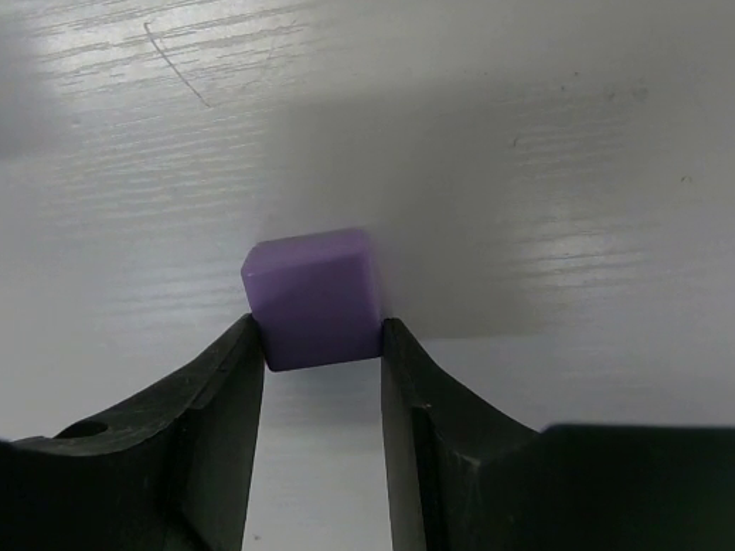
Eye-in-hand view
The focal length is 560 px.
How wide is the small lilac cube at (310, 283), so I know how far to open the claw? Report lengths in cm.
3.0
